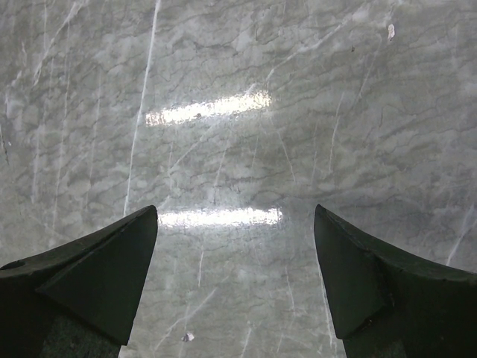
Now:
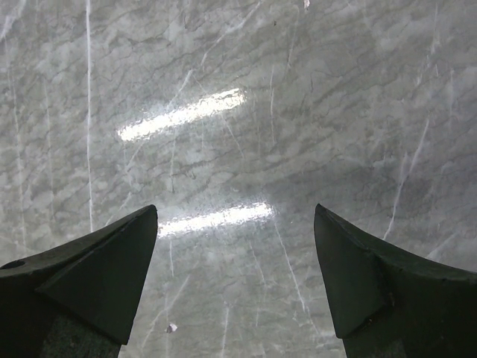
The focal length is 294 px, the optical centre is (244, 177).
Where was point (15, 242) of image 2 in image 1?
[44, 224]
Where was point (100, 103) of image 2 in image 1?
[153, 102]
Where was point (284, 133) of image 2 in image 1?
[342, 163]
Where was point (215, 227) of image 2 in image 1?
[252, 245]
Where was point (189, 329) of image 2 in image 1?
[206, 341]
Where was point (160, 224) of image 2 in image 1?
[194, 233]
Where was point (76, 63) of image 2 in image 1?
[135, 58]
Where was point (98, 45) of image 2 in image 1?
[162, 44]
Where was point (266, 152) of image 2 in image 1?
[320, 179]
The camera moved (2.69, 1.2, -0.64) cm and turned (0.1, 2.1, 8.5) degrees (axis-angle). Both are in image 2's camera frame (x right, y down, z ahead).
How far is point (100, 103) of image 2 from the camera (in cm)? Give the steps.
In image 1: (153, 102)
Lens distortion: small
With the camera's turn undone = (153, 102) rotated by (-0.1, -2.1, -8.5) degrees = (131, 117)
Shift in x = 131 - 100 = 31 px
Pixels from centre = 131 - 244 = -113 px
Depth = (focal length * move right - pixels from centre * move ahead) / shift = (294 * 2.69 - (-113) * (-0.64)) / 31 = (790.86 - 72.32) / 31 = 718.54 / 31 = 23.2 cm
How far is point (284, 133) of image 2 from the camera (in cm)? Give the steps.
In image 1: (342, 163)
Lens distortion: small
With the camera's turn undone = (342, 163) rotated by (-0.1, -2.1, -8.5) degrees = (327, 150)
Shift in x = 327 - 284 = 43 px
Pixels from centre = 327 - 244 = 83 px
Depth = (focal length * move right - pixels from centre * move ahead) / shift = (294 * 2.69 - 83 * (-0.64)) / 43 = (790.86 - (-53.12)) / 43 = 843.98 / 43 = 19.6 cm
